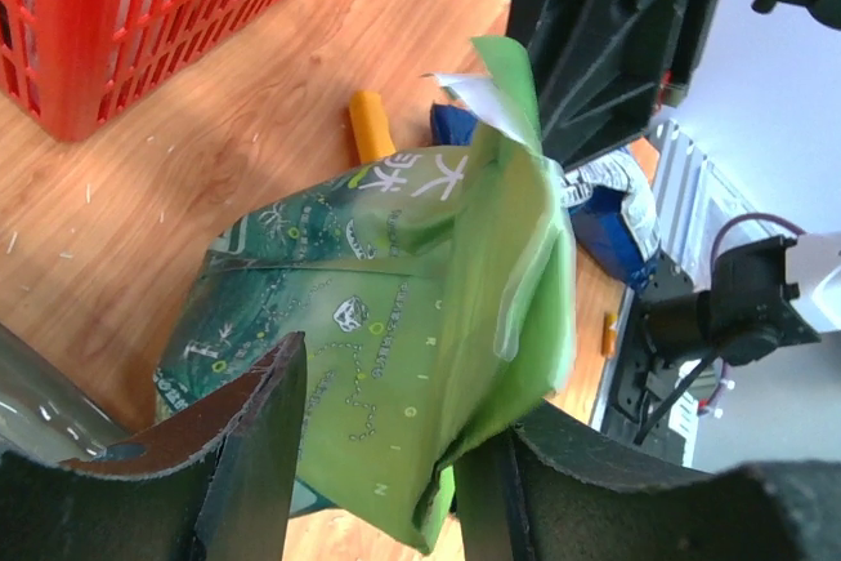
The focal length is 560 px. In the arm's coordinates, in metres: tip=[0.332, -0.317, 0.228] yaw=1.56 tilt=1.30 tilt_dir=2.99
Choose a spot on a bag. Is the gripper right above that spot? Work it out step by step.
Bag: pixel (408, 261)
Spot straight below the gripper: (374, 345)
Offset right in the picture ~ 0.025 m
Offset up in the picture ~ 0.038 m
Picture right, in the arm's axes = (cos(yaw), sin(yaw)) = (cos(1.56), sin(1.56)) = (0.011, 1.000)
Picture up, in the arm's axes = (-sin(yaw), cos(yaw)) = (-1.000, 0.011)
Move = offset right * picture right + offset up * picture up = 0.025 * (0.011, 1.000) + 0.038 * (-1.000, 0.011) = (-0.038, 0.025) m
Target = tip + move = (0.332, -0.317) + (-0.038, 0.025) = (0.294, -0.292) m
Distance to move = sqrt((-0.038)**2 + 0.025**2) = 0.045 m
Lined up (within 0.02 m)? 0.045 >= 0.02, so no
